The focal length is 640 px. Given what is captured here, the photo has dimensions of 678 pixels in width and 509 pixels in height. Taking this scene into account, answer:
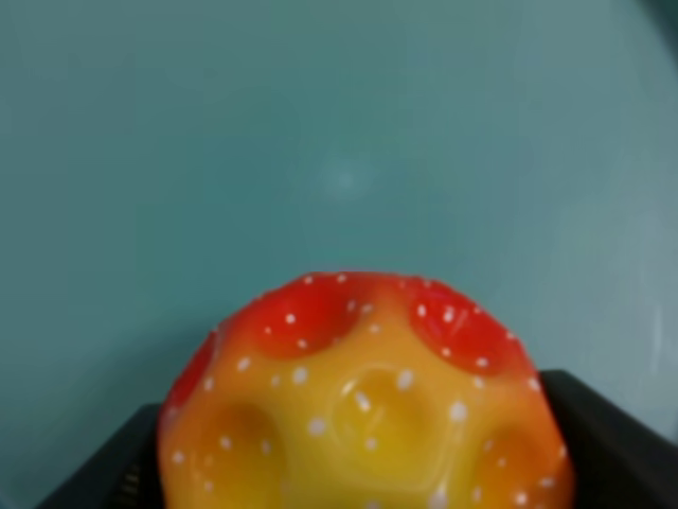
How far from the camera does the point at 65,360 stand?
144 mm

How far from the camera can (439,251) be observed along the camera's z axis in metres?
0.16

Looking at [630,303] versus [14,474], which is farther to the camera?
[630,303]

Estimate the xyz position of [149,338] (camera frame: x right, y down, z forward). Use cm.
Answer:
(-4.5, 1.8, 14.8)

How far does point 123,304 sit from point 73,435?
0.098ft

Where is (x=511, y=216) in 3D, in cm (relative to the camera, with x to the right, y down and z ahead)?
(4.3, -1.1, 16.8)

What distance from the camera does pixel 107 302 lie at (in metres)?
0.15

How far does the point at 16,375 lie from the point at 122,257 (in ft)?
0.11

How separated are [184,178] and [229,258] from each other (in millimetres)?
23

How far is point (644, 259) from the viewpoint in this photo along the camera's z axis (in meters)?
0.17

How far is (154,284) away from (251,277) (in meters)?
0.02

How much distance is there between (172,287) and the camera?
0.496 feet

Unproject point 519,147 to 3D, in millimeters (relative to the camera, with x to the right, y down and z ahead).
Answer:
(47, -30, 173)

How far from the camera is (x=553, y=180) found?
0.17 m

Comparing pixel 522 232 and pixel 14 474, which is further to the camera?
pixel 522 232

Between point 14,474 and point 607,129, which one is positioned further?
point 607,129

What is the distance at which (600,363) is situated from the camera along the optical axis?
0.16m

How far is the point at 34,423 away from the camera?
14.0cm

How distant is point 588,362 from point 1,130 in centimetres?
15.3

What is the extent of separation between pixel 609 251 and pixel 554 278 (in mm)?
17

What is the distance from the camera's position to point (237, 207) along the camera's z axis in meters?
0.16
